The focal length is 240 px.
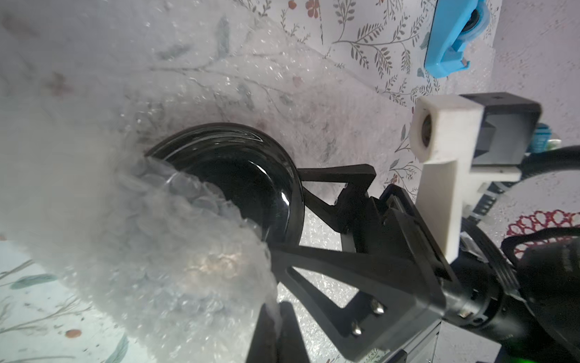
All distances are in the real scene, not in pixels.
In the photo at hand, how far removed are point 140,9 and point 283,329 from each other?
171 mm

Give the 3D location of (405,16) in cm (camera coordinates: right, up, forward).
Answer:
(13.2, 17.7, 27.0)

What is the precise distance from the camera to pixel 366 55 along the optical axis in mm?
245

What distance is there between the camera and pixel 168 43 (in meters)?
0.14

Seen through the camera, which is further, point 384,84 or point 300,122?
point 384,84

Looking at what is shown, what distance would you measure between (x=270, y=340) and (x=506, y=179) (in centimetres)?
12.6

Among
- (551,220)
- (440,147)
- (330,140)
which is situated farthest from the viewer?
(551,220)

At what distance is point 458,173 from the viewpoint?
0.12m

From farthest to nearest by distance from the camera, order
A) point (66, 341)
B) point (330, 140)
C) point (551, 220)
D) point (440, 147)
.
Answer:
point (551, 220)
point (330, 140)
point (66, 341)
point (440, 147)

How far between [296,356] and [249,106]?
0.16m

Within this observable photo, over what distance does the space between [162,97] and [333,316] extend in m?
0.16

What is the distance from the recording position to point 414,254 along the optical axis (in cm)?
12.2

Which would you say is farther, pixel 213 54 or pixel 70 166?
pixel 213 54

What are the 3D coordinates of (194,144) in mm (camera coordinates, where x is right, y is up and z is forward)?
(-59, 21, 144)

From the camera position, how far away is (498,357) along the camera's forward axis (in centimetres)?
16.4

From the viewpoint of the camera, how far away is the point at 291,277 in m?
0.13

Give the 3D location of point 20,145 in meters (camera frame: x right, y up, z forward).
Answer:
(-0.136, 0.017, 0.116)

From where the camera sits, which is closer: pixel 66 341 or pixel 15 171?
pixel 15 171

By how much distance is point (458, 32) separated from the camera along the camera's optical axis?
1.016ft

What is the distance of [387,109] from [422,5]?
0.13m

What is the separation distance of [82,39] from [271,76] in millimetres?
116

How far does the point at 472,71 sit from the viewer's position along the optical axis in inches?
15.80

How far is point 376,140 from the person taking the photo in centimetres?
28.1
